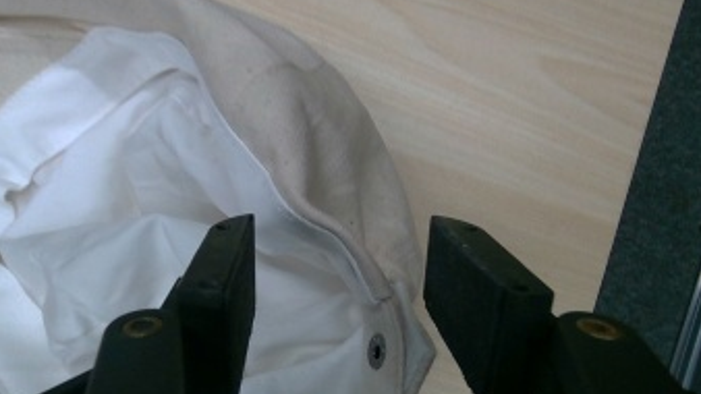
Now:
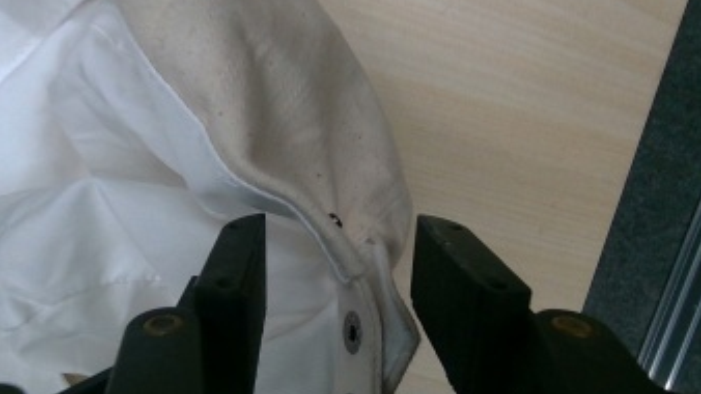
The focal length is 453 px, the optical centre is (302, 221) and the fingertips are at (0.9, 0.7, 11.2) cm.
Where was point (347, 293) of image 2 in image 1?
[373, 316]
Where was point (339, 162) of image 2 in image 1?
[366, 216]
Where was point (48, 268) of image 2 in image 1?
[111, 288]
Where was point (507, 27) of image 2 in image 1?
[503, 122]
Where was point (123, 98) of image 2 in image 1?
[191, 152]
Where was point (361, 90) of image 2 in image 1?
[384, 162]
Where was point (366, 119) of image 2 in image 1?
[387, 185]
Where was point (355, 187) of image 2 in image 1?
[379, 238]
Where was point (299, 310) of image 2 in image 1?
[326, 339]
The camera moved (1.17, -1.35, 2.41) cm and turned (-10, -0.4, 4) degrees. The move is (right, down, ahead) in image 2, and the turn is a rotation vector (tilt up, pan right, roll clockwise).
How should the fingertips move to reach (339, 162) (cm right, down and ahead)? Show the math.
In image 1: (366, 216)
Lens distortion: small
With the camera's turn undone = (366, 216) rotated by (10, 0.4, -4) degrees = (367, 131)
Disparity in y = 131 - 162 = -31 px
Pixels from centre = 131 - 221 = -90 px
Depth = (focal length × move down - pixels from centre × move ahead) / disparity = (453 × (-1.35) - (-90) × 2.41) / (-31) = (-611.55 - (-216.9)) / (-31) = -394.65 / (-31) = 12.7 cm
Right of the camera = (x - centre x) × depth / focal length = (339 - 302) × 12.7 / 453 = 1.0 cm
Down from the camera = (y - centre y) × depth / focal length = (162 - 221) × 12.7 / 453 = -1.7 cm
Offset = (right, down, depth) - fingertips = (1.0, -1.7, 12.7) - (0.9, 0.7, 11.2) = (0.1, -2.4, 1.5) cm
Would the fingertips close on that exact spot? no
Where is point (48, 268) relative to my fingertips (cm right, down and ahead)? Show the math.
In image 1: (111, 288)
Lens distortion: small
With the camera's turn undone = (111, 288) rotated by (10, 0.4, -4) degrees = (119, 221)
Disparity in x = 119 - 48 = 71 px
Pixels from centre = 119 - 302 = -183 px
Depth = (focal length × move right - pixels from centre × move ahead) / disparity = (453 × 1.17 - (-183) × 2.41) / 71 = (530.01 - (-441.03)) / 71 = 971.04 / 71 = 13.7 cm
Right of the camera = (x - centre x) × depth / focal length = (48 - 302) × 13.7 / 453 = -7.7 cm
Down from the camera = (y - centre y) × depth / focal length = (268 - 221) × 13.7 / 453 = 1.4 cm
Offset = (right, down, depth) - fingertips = (-7.7, 1.4, 13.7) - (0.9, 0.7, 11.2) = (-8.6, 0.7, 2.5) cm
Would the fingertips close on that exact spot? no
